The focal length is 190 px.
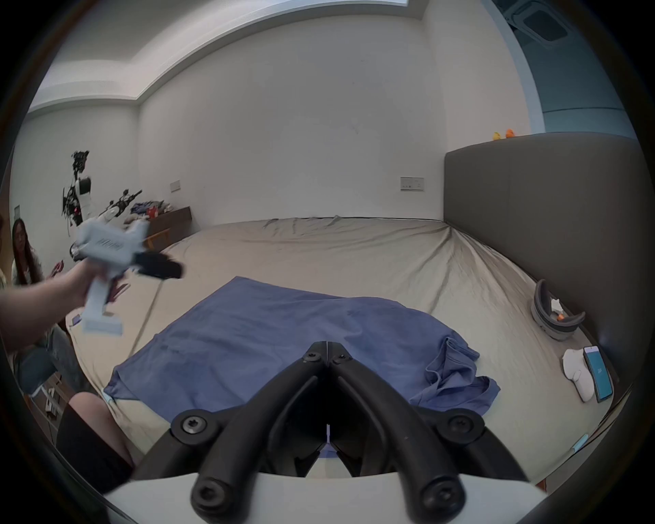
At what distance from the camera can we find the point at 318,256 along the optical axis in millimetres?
732

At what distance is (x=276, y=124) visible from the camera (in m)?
1.184

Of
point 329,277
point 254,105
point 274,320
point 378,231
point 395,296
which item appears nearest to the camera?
point 274,320

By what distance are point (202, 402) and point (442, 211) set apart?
1.591 meters

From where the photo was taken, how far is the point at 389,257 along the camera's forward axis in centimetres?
68.1

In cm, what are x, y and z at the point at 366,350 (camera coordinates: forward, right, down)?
(31.0, 6.8, 15.2)

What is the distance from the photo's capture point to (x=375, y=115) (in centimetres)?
106.9

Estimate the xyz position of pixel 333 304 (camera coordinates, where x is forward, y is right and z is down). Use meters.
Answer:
(0.441, 0.013, 0.097)

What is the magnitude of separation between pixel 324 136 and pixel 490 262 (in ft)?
4.132

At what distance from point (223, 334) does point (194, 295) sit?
9.60 inches

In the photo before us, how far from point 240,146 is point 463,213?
1665 millimetres

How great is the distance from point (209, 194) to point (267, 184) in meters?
0.615

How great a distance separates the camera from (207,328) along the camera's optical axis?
14.65 inches

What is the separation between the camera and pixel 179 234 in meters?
1.633

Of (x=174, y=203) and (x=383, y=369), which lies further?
(x=174, y=203)

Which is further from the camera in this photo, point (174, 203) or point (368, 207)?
point (174, 203)

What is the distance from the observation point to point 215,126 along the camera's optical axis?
3.994 ft

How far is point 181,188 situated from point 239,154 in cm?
78.3

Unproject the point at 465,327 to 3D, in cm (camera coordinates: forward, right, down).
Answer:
(32.2, 28.7, 13.6)

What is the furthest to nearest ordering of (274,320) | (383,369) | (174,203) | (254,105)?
1. (174,203)
2. (254,105)
3. (274,320)
4. (383,369)

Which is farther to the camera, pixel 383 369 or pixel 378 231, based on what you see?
pixel 378 231

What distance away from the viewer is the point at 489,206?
66.3 cm

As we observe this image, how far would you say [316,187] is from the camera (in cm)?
135.1
